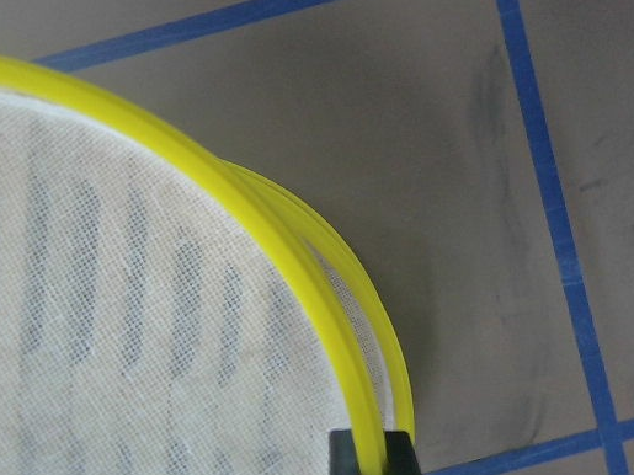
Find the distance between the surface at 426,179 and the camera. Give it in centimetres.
About 26.5 centimetres.
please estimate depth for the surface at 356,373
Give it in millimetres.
Estimated at 135 millimetres.
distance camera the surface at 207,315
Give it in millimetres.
Estimated at 157 millimetres.
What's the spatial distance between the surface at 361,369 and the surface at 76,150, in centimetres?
Around 9.2 centimetres, point to point.
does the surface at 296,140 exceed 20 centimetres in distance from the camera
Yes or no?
yes
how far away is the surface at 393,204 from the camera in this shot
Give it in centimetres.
Roughly 26.6 centimetres.
